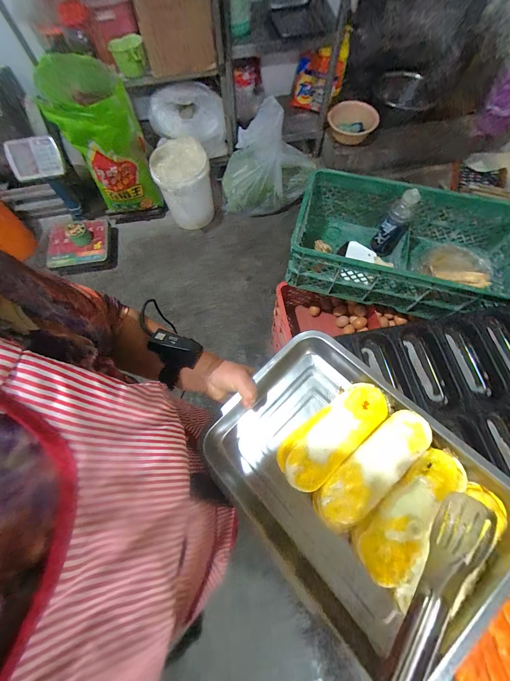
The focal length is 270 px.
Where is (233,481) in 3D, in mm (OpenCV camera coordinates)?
(-31, 205, 391)

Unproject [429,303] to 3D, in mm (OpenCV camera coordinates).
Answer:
(506, -106, 778)

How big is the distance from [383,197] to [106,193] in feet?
4.510

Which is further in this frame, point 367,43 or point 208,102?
point 367,43

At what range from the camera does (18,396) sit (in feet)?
0.564

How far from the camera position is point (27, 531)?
0.161m

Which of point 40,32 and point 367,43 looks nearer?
point 40,32

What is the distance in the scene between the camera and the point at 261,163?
1480mm

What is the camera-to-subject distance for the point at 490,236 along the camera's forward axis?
0.871 metres

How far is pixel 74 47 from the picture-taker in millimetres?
1067

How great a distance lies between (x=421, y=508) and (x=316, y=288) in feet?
2.229

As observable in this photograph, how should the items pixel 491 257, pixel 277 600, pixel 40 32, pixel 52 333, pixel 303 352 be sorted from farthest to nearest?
pixel 40 32 → pixel 277 600 → pixel 491 257 → pixel 303 352 → pixel 52 333

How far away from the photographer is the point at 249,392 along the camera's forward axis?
386mm

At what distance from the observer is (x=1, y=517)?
0.496 feet

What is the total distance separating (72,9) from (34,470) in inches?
69.20

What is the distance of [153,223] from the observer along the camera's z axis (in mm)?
1645

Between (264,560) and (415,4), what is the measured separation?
3.030m

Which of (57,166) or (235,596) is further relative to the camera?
(57,166)

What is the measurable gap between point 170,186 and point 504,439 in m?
1.543

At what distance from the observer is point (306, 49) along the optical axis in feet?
4.742

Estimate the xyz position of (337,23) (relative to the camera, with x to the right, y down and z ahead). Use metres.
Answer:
(0.396, -1.520, 1.291)

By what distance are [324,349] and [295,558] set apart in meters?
0.276

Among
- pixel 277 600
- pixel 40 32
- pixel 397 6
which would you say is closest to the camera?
pixel 277 600
